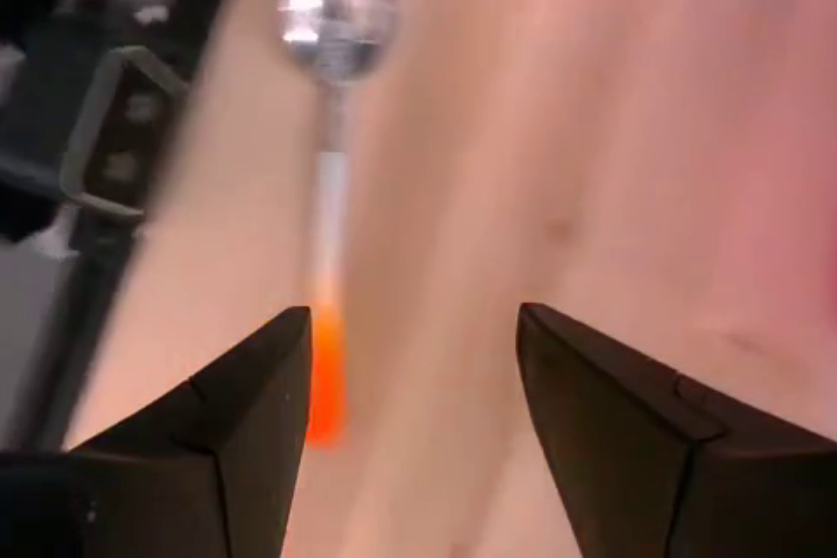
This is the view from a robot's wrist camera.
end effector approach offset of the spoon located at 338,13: 11.9 centimeters
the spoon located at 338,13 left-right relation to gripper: left
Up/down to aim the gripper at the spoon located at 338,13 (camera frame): up
